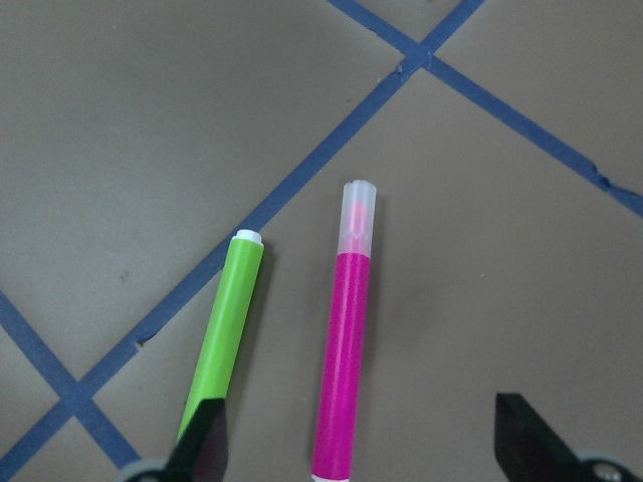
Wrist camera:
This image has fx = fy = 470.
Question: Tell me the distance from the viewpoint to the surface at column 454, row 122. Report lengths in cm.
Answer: 23.8

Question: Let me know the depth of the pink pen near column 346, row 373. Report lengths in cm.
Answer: 19.6

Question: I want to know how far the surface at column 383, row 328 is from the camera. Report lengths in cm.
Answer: 21.2

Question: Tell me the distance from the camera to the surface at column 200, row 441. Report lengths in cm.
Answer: 12.0

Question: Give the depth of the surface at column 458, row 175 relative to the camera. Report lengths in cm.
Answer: 23.0

